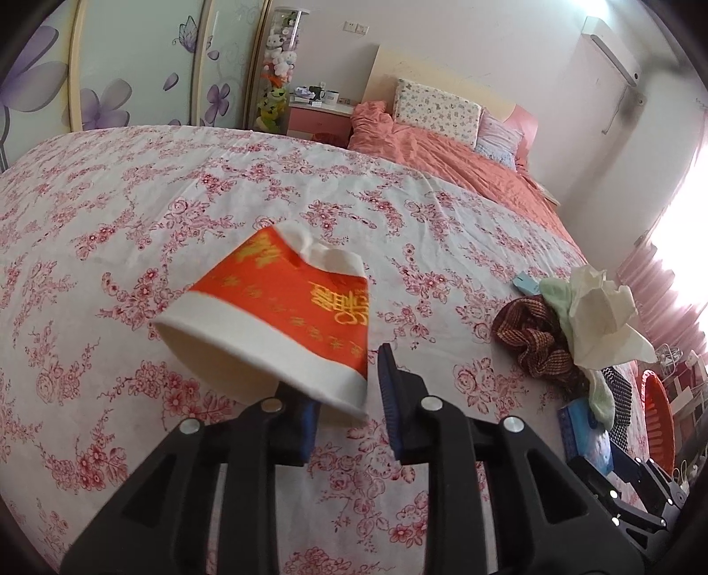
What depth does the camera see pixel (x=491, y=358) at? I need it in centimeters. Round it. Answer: Pixel (x=491, y=358) sits about 16 cm away.
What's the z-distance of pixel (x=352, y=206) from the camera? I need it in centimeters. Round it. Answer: Roughly 23 cm from the viewpoint.
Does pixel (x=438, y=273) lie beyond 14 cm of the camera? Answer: Yes
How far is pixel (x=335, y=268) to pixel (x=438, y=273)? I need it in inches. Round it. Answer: Around 4 in.
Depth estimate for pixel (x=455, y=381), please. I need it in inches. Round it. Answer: 6 in from the camera.
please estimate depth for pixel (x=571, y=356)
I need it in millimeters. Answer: 137 mm from the camera.
